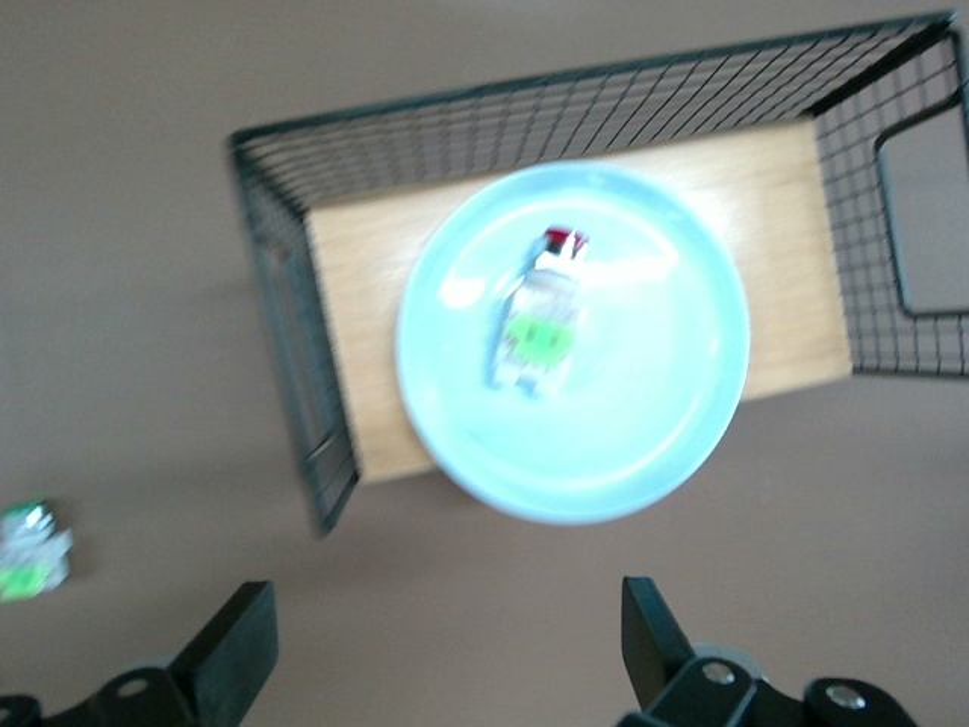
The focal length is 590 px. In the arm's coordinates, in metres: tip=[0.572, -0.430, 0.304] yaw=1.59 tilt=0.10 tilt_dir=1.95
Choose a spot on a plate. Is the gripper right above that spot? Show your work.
Plate: pixel (651, 385)
Going straight down, the gripper lands at: (440, 427)
Offset right in the image: about 0.113 m
Offset up in the image: about 0.044 m
Image right, in the arm's axes = (cos(yaw), sin(yaw)) = (cos(1.59), sin(1.59)) = (-0.019, 1.000)
Image up, in the arm's axes = (-sin(yaw), cos(yaw)) = (-1.000, -0.019)
Move = offset right * image right + offset up * image up = 0.113 * (-0.019, 1.000) + 0.044 * (-1.000, -0.019) = (-0.046, 0.112) m
New position = tip + move = (0.572, -0.430) + (-0.046, 0.112) = (0.526, -0.318) m
Distance to move = sqrt((-0.046)^2 + 0.112^2) = 0.121 m
Lined up (within 0.02 m)? 0.121 >= 0.02, so no
